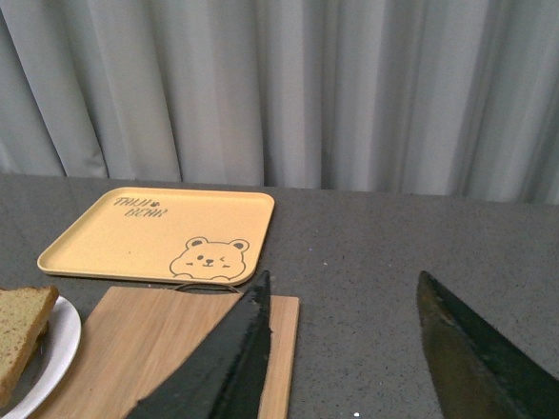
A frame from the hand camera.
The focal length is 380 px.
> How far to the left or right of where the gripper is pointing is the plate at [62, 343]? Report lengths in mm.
260 to the left
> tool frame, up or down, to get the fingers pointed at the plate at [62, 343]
down
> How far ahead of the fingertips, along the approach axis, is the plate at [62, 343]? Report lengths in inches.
7.2
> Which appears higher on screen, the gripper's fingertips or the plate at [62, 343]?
the gripper's fingertips
